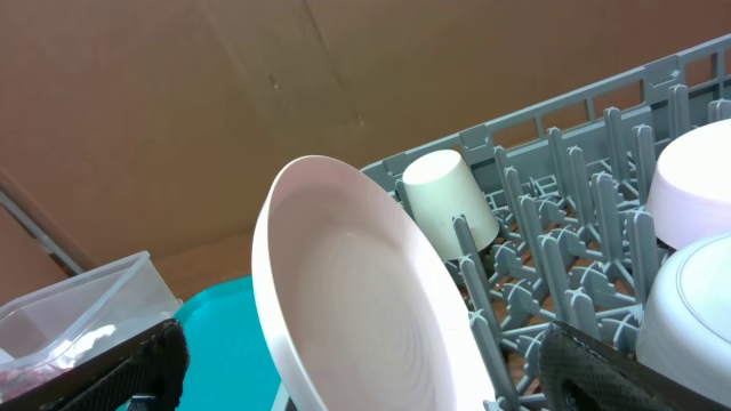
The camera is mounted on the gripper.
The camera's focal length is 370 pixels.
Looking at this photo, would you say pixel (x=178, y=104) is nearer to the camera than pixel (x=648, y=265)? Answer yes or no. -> No
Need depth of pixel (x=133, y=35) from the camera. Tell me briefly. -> It's 23.3 inches away.
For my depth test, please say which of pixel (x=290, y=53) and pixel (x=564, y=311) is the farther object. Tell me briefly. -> Pixel (x=290, y=53) sits farther back.
